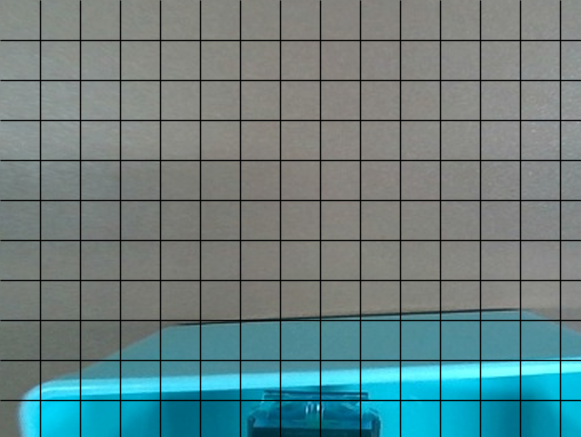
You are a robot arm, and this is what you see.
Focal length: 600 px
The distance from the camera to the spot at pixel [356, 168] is 195 millimetres.
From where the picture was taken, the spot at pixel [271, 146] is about 197 millimetres away.
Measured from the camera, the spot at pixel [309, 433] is 151 millimetres away.
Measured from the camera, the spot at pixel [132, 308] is 208 millimetres away.
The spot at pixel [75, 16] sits 198 millimetres from the camera.
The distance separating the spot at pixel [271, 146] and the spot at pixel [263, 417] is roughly 85 millimetres.
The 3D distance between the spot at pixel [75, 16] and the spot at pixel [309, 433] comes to 143 millimetres.
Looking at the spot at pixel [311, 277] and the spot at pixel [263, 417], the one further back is the spot at pixel [311, 277].
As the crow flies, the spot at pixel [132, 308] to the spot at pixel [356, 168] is 88 millimetres.
